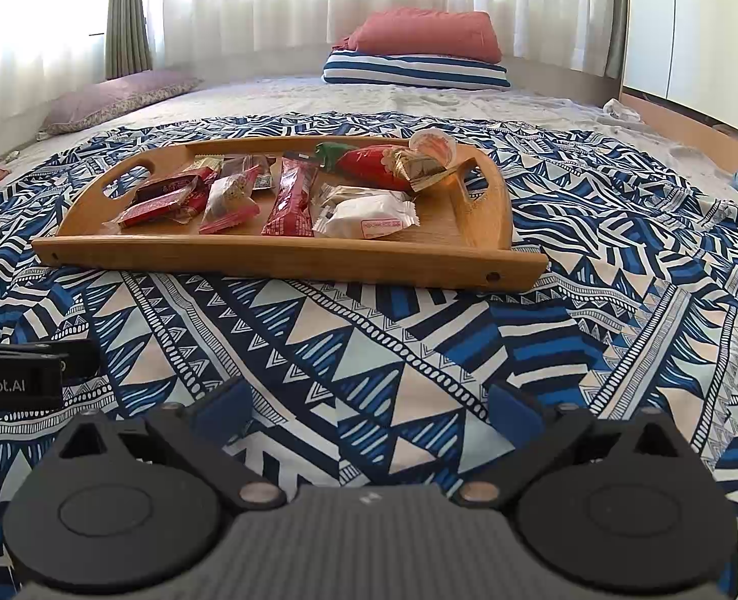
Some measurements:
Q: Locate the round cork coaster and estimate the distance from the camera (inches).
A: Not in this picture.
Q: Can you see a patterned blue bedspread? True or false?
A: True.
